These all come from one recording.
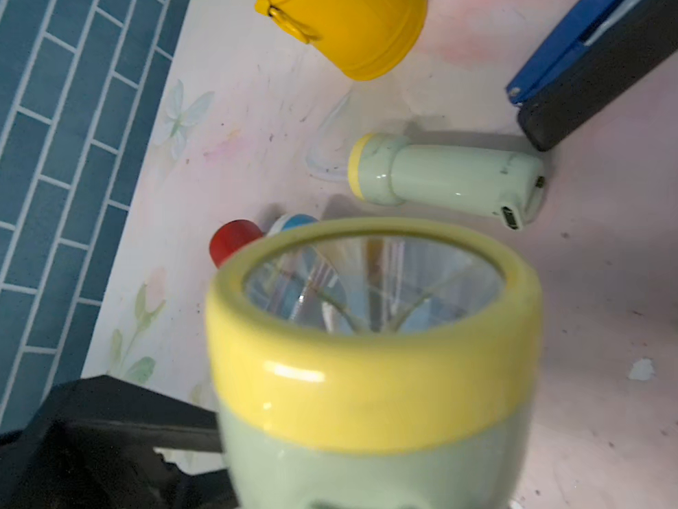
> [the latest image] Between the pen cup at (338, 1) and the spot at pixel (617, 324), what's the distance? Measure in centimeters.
25.3 centimeters
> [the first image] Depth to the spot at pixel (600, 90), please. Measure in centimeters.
24.1 centimeters
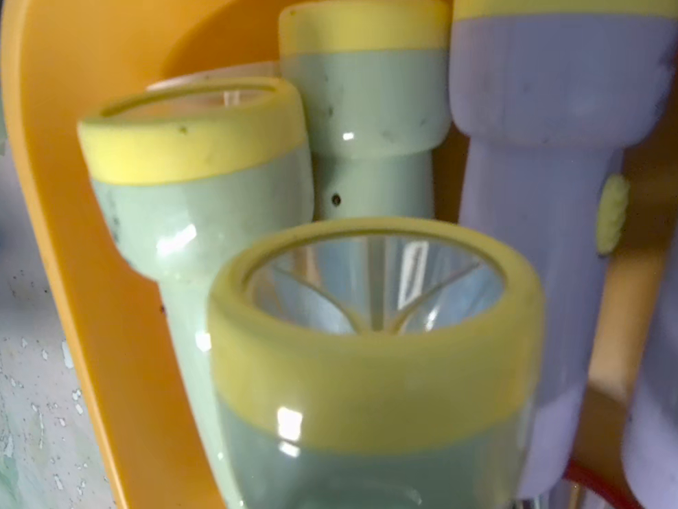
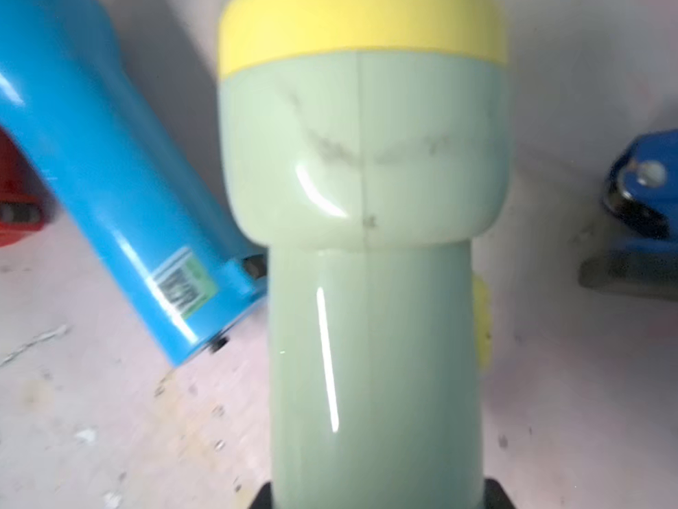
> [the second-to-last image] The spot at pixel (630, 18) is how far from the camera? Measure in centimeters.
7.5 centimeters
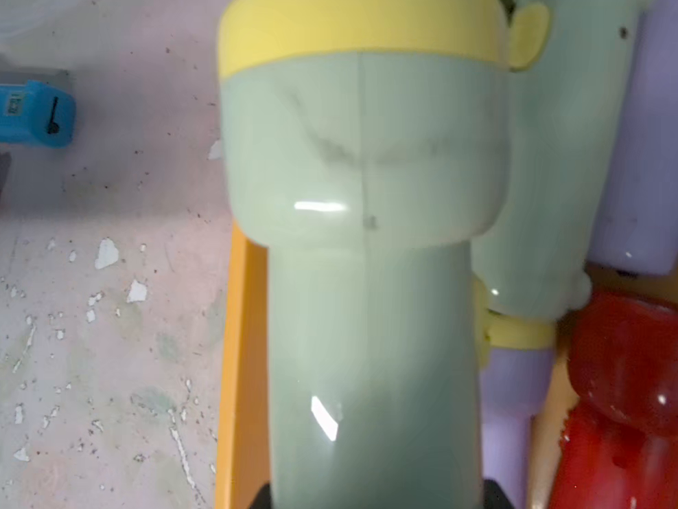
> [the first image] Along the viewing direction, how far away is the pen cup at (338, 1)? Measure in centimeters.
30.9 centimeters
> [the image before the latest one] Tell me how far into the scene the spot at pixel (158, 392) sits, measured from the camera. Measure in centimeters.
17.0 centimeters
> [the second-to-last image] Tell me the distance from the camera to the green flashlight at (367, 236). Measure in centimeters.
6.3 centimeters
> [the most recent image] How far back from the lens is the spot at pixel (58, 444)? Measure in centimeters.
31.6 centimeters
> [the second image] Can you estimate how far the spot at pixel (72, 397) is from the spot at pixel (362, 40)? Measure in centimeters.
31.7 centimeters
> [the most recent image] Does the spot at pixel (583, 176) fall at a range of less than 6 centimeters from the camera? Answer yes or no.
no
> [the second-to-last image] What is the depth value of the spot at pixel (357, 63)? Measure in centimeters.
6.0 centimeters
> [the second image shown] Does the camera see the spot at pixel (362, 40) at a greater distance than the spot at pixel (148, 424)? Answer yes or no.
no
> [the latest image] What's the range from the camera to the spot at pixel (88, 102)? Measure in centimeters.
32.4 centimeters
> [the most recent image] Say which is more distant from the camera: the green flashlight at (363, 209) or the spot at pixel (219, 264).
the spot at pixel (219, 264)
